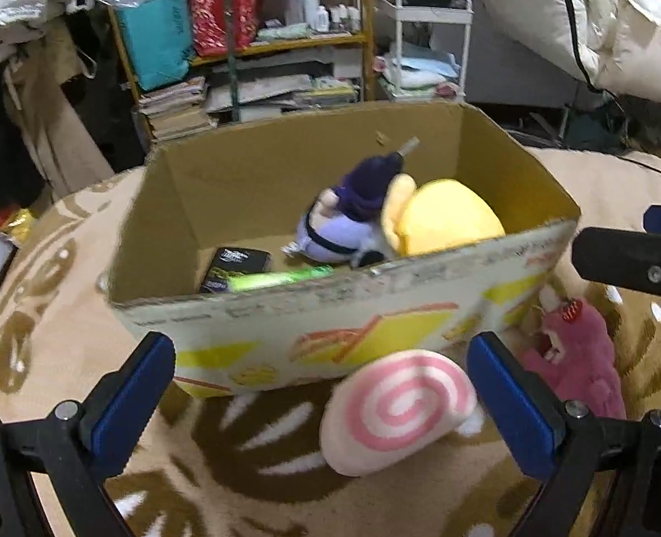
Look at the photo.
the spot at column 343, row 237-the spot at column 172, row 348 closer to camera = The spot at column 172, row 348.
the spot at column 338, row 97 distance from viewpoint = 0.930 m.
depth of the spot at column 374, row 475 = 0.182 m.
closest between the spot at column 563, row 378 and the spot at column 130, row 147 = The spot at column 563, row 378.
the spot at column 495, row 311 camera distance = 0.201 m.
